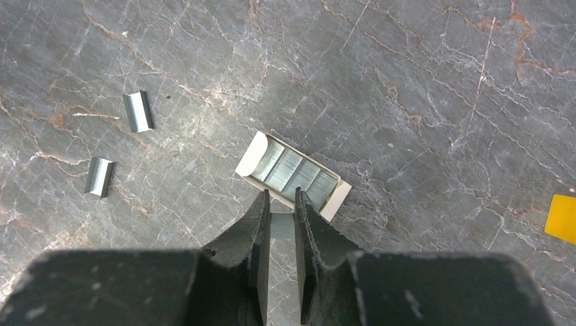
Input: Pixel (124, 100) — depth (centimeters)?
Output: approximately 19.6 cm
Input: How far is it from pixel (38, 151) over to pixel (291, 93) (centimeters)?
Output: approximately 18.4 cm
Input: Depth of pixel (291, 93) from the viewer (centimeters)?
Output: approximately 18.9 cm
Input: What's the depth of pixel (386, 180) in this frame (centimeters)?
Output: approximately 18.9 cm
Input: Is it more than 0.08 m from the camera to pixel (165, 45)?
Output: yes
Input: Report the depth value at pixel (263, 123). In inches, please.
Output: approximately 7.6 in
